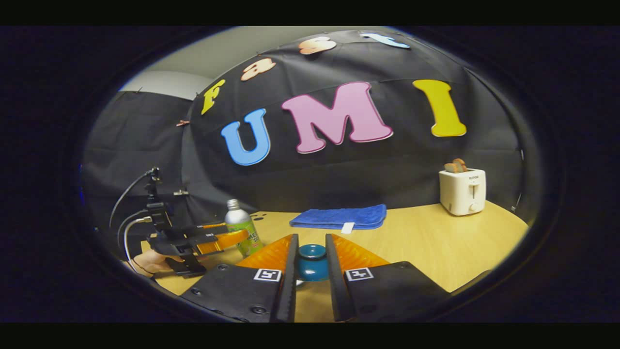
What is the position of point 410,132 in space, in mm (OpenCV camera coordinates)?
(343, -218, 415)

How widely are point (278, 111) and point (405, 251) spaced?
2.287ft

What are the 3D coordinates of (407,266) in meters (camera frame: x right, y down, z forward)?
(0.059, 0.051, 0.068)

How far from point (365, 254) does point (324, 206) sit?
2.012 ft

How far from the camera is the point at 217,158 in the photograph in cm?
86.0

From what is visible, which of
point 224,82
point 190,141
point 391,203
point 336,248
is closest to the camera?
point 336,248

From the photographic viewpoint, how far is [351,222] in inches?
20.01

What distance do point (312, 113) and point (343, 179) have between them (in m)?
0.314

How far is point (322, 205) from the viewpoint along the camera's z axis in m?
0.716

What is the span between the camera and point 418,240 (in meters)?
0.292

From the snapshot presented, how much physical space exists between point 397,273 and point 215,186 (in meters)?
1.069

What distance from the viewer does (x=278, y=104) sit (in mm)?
575

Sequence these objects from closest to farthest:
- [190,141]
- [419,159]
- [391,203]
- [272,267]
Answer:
[272,267] → [419,159] → [391,203] → [190,141]

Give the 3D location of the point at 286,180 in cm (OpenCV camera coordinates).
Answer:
(-9.5, -5.1, 73.5)

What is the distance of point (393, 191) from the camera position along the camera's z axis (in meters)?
0.541

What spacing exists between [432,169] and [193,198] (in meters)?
1.427

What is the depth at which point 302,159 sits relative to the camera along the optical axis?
64.6 centimetres

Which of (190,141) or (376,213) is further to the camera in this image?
(190,141)

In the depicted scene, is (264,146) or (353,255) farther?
(264,146)

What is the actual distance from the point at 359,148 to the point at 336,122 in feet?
0.432

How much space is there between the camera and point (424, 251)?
0.243 metres

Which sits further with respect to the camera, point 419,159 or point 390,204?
point 390,204

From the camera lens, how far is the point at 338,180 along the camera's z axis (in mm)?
619
